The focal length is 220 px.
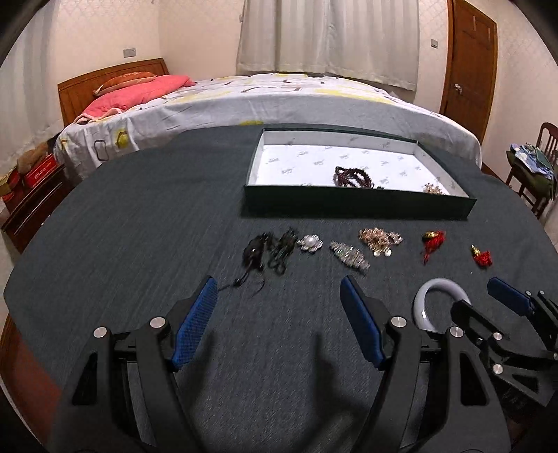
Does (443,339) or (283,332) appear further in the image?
(283,332)

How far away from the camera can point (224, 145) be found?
0.392m

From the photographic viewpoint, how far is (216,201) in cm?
25.9

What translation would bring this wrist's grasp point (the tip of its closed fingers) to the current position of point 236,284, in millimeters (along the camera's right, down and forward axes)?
(-35, 15, 42)

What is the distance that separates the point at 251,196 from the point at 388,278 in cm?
15.8

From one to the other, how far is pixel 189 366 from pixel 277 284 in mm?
98

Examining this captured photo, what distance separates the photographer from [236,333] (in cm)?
14.1

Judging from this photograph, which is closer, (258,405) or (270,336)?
(258,405)

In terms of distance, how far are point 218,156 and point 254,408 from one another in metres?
0.361

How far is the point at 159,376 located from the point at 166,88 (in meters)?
1.566

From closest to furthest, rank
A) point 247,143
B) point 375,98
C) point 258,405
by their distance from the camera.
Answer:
1. point 258,405
2. point 247,143
3. point 375,98

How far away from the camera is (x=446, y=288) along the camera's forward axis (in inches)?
6.03

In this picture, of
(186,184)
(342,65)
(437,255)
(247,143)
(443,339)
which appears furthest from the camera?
(342,65)

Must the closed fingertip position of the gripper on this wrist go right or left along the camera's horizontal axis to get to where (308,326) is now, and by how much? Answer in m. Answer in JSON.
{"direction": "right", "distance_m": 0.022}

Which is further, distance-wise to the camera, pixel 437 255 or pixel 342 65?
pixel 342 65

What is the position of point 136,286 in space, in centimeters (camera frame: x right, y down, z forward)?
(-13.5, 5.8, 16.5)

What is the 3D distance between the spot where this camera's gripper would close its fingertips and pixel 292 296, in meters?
0.043

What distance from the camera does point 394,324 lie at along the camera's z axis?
70mm

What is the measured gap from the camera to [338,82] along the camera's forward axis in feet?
3.847

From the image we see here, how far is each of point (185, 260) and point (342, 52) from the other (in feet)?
6.542

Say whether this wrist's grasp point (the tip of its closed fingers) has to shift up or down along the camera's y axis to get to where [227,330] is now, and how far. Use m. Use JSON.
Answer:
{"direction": "down", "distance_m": 0.043}

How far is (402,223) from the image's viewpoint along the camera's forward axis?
0.227 meters

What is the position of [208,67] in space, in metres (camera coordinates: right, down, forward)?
(-0.682, -1.520, 1.585)

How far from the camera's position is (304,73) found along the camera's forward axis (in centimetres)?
152.4

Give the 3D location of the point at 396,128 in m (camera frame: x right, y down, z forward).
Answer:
(0.354, -0.292, 0.535)

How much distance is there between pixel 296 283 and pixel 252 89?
2.602 ft

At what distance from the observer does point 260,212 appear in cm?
23.8
